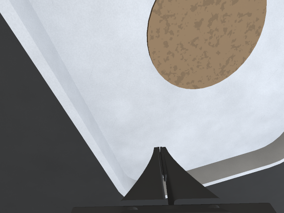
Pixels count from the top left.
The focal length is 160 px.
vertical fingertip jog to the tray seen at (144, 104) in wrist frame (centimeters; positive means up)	2
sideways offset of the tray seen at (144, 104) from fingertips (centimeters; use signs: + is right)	-1
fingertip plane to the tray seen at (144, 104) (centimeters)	4
